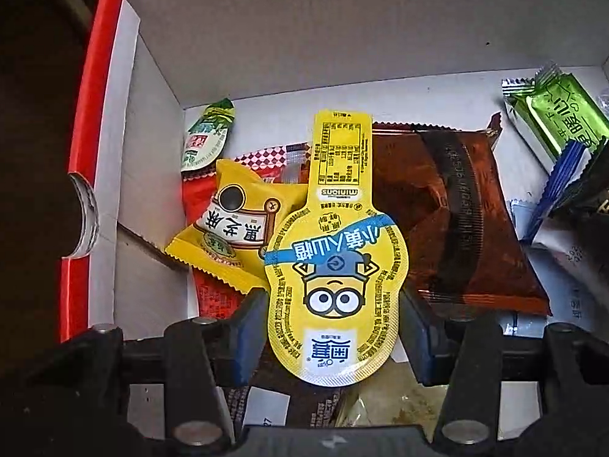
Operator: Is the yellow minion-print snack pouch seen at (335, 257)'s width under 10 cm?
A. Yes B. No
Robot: A. Yes
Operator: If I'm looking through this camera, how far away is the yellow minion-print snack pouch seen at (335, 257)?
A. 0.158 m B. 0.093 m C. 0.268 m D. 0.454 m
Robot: A. 0.158 m
